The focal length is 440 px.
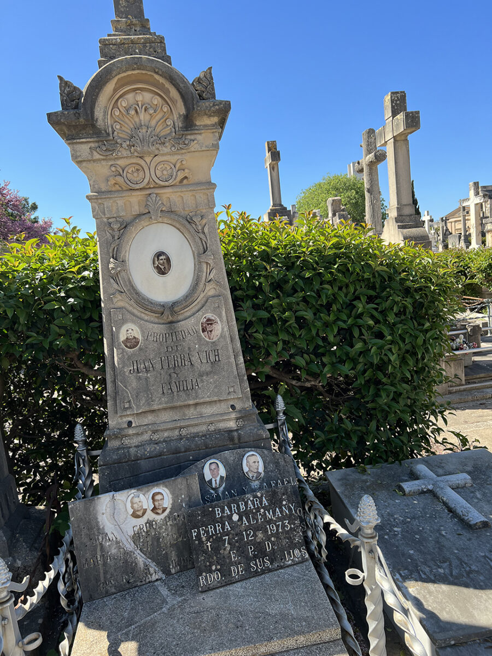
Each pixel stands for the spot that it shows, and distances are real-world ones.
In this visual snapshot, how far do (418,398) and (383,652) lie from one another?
7.14 feet

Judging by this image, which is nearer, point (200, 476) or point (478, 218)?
point (200, 476)

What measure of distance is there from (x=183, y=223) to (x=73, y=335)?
1.20 meters

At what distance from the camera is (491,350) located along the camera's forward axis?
26.8ft

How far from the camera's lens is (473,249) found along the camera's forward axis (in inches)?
754

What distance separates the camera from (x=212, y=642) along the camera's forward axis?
202 cm

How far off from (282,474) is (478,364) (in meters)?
6.57

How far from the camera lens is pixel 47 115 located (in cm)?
273

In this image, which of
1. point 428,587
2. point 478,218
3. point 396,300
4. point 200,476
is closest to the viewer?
point 428,587

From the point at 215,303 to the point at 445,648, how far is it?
2232mm

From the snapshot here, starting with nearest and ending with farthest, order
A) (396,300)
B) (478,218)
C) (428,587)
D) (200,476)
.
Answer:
(428,587) < (200,476) < (396,300) < (478,218)

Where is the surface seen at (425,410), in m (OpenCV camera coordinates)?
(1.63, 0.75, 3.96)

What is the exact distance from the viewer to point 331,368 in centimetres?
355

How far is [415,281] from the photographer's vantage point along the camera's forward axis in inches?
145

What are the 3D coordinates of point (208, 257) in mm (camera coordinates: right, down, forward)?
(-258, -488, 3010)

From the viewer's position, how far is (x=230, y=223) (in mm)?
3922

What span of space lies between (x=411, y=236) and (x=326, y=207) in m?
29.9

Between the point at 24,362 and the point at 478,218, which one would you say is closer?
the point at 24,362

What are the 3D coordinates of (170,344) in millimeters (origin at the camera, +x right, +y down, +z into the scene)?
(-518, 110, 2982)

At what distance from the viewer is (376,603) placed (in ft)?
6.42

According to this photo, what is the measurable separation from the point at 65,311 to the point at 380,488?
2.63 metres

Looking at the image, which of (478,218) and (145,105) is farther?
(478,218)

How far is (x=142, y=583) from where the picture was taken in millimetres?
2492
